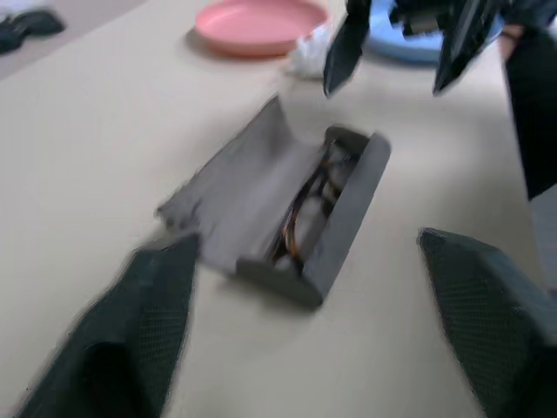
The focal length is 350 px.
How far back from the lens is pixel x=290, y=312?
20.9 centimeters from the camera.
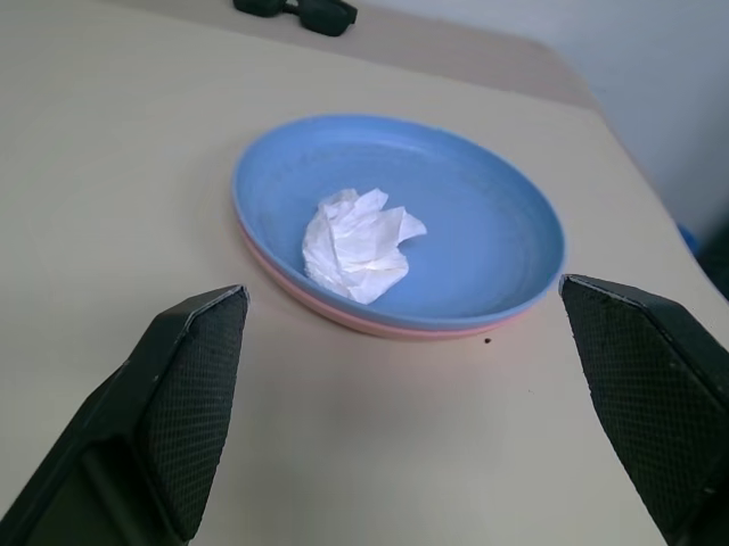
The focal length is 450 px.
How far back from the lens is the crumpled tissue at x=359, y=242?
24.3 centimeters from the camera.
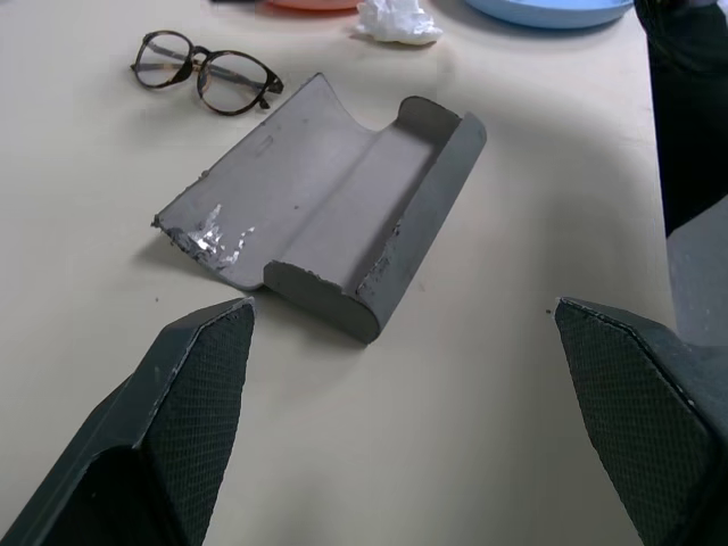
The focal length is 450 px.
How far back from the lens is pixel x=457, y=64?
38.0 centimeters from the camera.
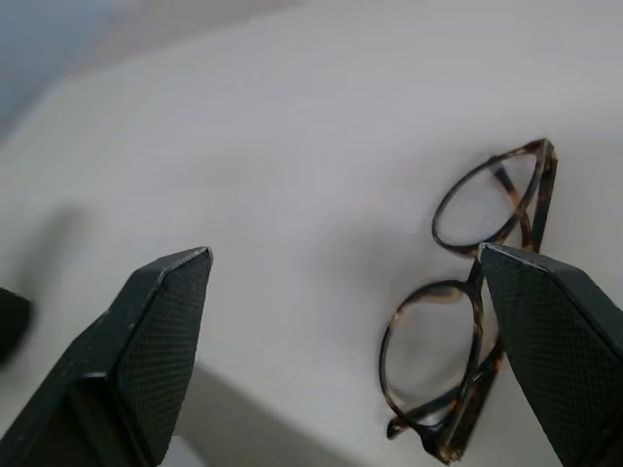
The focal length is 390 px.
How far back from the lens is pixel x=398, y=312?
17.3 centimeters from the camera.
